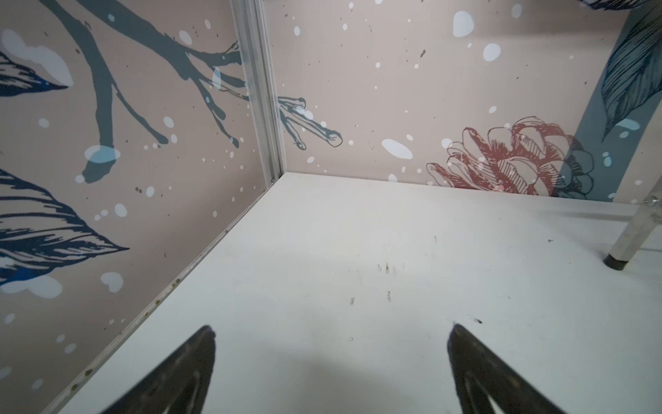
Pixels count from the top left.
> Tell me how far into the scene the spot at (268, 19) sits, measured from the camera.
That's 42.2 centimetres.
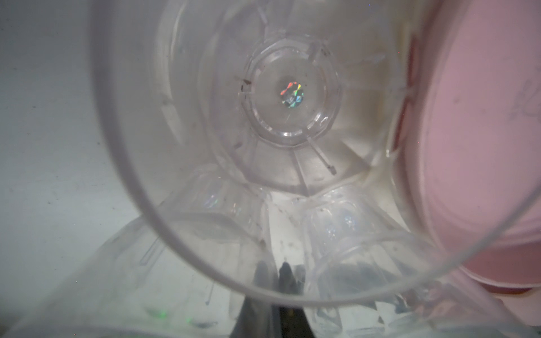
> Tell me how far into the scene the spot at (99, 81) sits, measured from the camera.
That's 11.0 centimetres.
